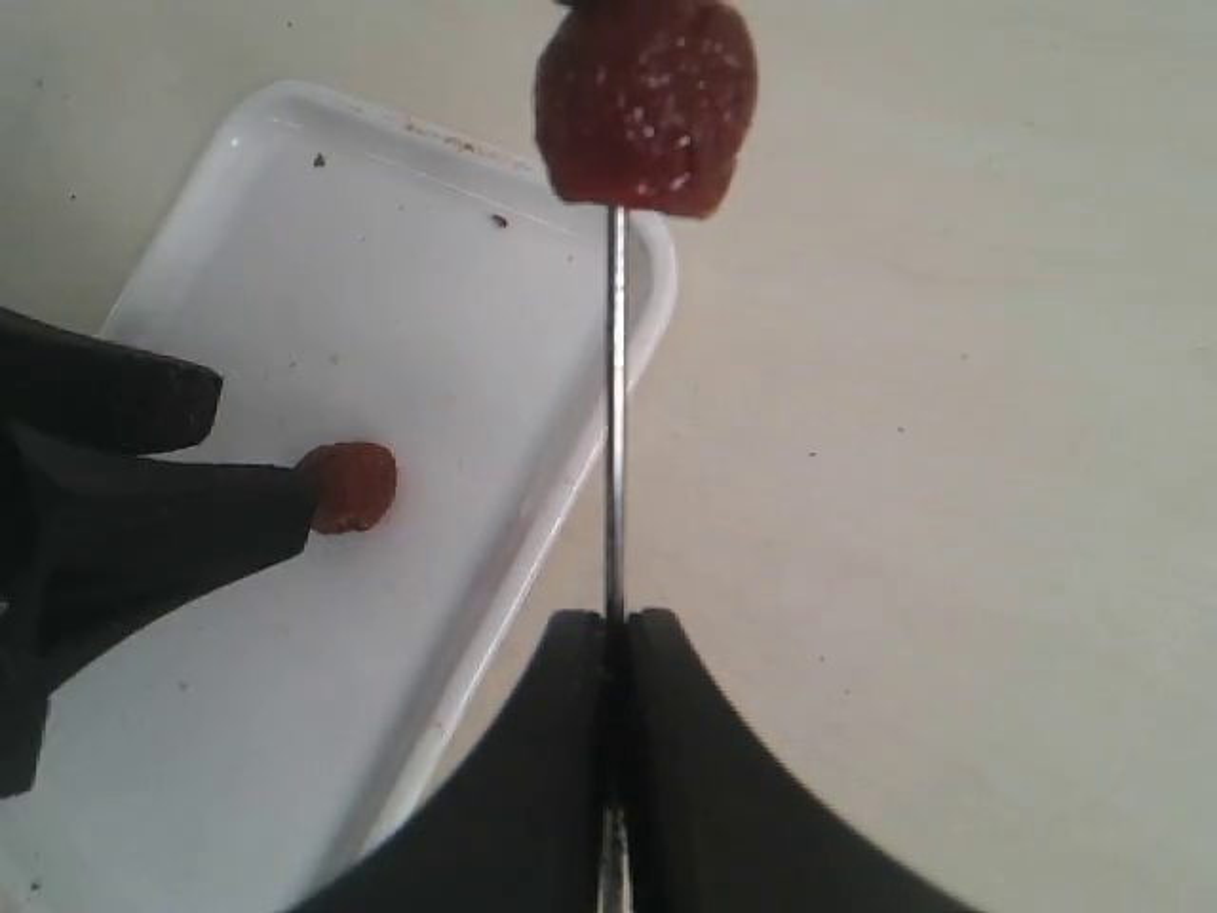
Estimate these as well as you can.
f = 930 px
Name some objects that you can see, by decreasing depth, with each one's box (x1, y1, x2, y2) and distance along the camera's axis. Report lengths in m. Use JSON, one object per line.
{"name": "white tray", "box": [0, 84, 605, 913], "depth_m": 0.297}
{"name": "dark red meat chunk", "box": [297, 441, 397, 534], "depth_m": 0.248}
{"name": "dark red meat chunk", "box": [534, 0, 759, 217], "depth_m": 0.094}

